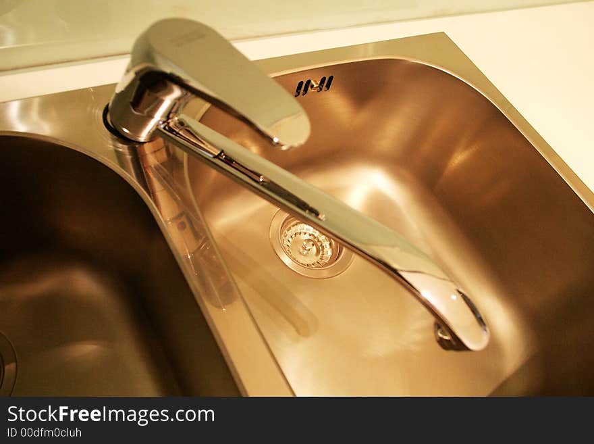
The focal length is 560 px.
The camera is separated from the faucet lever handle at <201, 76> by 33.0 cm.
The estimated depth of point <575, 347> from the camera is 49.2 cm.
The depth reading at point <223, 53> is 34.0 cm.
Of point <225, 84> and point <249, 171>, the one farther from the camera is point <249, 171>.
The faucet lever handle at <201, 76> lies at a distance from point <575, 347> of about 39.7 cm.
